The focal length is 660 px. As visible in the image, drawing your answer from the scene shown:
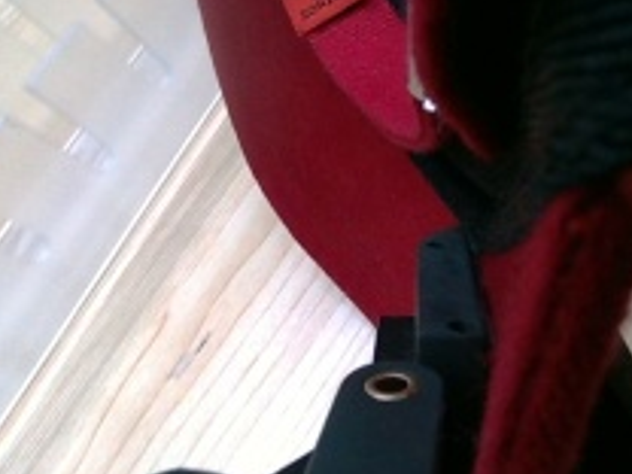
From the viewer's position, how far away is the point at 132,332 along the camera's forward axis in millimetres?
245

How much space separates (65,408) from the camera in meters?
0.242

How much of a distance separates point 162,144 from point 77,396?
98 mm

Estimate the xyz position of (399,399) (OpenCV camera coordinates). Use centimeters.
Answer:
(0.9, 1.8, 7.1)

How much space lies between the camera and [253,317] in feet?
0.744

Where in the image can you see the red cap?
(311, 165)

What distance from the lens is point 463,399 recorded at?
0.261 feet

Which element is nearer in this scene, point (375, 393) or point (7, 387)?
point (375, 393)

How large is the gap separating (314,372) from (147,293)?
78 millimetres

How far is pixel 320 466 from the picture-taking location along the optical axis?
0.061 meters

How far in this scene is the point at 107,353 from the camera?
245 millimetres

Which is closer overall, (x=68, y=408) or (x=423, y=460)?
(x=423, y=460)

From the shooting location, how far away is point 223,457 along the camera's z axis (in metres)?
0.207

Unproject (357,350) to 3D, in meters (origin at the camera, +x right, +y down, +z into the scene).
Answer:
(0.013, 0.035, 0.204)

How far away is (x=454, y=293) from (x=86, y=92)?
0.187m

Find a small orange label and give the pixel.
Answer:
[323, 1]

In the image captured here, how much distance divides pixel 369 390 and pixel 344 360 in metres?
0.134

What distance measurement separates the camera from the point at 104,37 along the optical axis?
0.240 metres

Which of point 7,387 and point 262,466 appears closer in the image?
point 262,466
